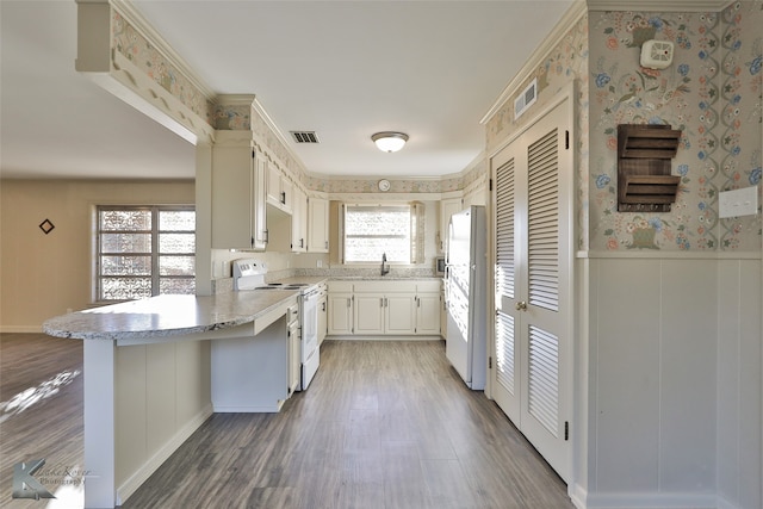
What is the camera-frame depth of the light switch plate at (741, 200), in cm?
164.4
